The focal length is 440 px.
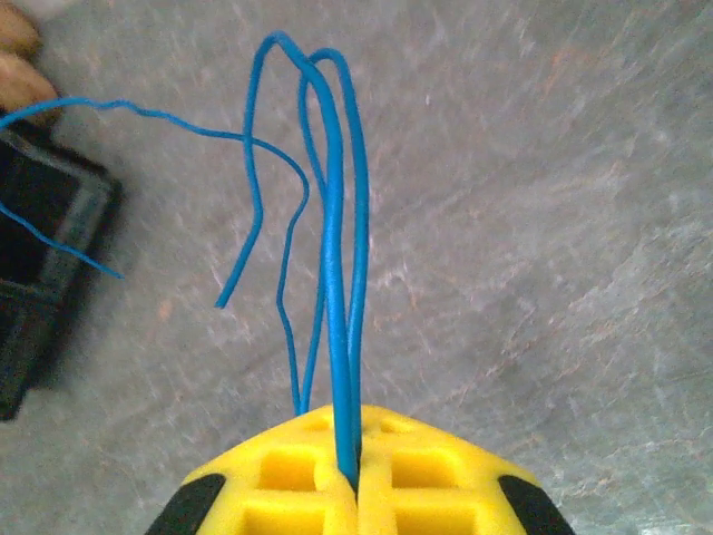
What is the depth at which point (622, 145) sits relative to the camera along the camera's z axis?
10.65 inches

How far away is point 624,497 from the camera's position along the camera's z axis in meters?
0.257

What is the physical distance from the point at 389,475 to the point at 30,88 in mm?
508

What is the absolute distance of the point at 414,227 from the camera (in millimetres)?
310

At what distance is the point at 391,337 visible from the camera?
31.0 centimetres

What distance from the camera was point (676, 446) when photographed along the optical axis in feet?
0.822

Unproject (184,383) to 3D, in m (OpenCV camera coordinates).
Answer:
(-0.149, 0.101, 0.366)

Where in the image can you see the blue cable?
[334,223]

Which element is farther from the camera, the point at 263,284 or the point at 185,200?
the point at 185,200

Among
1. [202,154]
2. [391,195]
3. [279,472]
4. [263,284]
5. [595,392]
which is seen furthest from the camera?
[202,154]

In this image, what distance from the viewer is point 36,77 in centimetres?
41.4

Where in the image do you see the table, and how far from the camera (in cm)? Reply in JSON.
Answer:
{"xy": [535, 223], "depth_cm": 28.4}

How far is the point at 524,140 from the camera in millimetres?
290

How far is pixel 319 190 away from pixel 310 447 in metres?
0.280

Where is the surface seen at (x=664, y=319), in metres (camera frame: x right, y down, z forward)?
(0.181, 0.033, 0.257)

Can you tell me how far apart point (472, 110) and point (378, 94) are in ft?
0.238

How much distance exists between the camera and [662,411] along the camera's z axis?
0.833 ft

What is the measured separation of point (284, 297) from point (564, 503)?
0.767 feet

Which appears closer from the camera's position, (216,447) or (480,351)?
(480,351)
